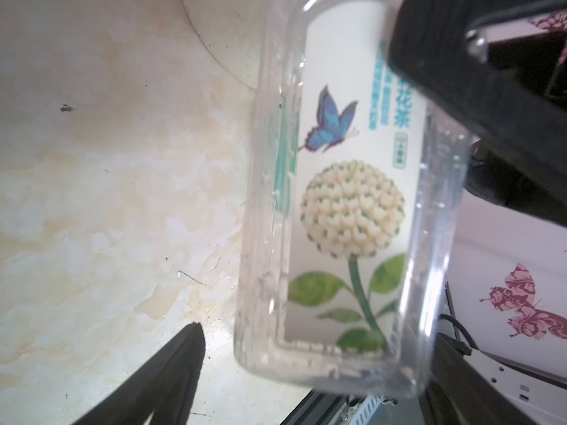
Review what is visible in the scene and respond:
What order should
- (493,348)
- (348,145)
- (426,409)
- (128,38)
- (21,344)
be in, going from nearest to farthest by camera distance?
(348,145) < (426,409) < (21,344) < (128,38) < (493,348)

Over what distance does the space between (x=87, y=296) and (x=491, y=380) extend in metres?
0.467

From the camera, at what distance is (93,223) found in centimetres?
24.1

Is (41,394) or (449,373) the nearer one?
(449,373)

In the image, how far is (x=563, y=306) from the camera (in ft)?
1.469

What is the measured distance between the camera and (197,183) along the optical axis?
292 mm

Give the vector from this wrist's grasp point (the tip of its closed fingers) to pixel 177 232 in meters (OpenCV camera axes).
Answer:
(-0.125, -0.027, 0.183)

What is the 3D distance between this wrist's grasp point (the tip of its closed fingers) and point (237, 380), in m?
0.265

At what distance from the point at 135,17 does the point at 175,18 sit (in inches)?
1.67

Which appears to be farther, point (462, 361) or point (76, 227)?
point (76, 227)

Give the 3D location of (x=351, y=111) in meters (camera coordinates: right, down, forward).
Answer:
(0.016, -0.023, 0.055)

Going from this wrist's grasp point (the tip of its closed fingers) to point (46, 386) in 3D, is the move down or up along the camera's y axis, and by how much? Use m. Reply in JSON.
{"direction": "down", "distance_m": 0.087}

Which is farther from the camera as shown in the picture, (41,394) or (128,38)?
(128,38)

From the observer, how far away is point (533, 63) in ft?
0.278

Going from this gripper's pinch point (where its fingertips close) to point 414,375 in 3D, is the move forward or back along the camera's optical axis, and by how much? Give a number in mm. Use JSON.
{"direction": "back", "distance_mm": 37}

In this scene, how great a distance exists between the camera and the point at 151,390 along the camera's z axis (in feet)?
0.231

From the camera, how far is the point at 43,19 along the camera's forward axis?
22.7 cm

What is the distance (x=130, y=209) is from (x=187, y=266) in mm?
81

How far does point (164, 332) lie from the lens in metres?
0.268

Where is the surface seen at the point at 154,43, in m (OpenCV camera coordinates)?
(-0.144, -0.178, 0.274)

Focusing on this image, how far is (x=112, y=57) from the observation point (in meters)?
0.253

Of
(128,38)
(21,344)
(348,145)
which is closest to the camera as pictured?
(348,145)

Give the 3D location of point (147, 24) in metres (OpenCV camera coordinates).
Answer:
(-0.150, -0.196, 0.271)

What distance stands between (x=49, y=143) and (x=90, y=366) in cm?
19.0

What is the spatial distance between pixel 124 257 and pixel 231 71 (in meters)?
0.242

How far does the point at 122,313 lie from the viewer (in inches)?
9.84

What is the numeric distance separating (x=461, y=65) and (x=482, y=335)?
2.663ft
